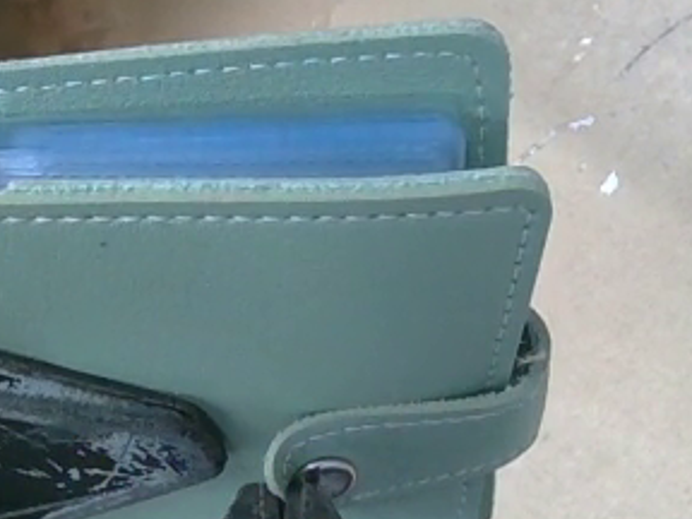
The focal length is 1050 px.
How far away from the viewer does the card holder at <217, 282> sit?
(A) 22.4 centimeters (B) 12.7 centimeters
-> B
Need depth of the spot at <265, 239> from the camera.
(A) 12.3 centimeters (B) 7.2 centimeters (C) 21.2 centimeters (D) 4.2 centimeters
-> A
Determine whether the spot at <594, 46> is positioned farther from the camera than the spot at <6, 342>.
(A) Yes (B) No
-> A
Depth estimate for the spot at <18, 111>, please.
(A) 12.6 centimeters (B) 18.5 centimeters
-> A
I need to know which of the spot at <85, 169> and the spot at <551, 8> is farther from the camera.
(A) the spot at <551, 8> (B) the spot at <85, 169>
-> A
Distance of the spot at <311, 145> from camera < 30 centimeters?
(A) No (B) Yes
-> B
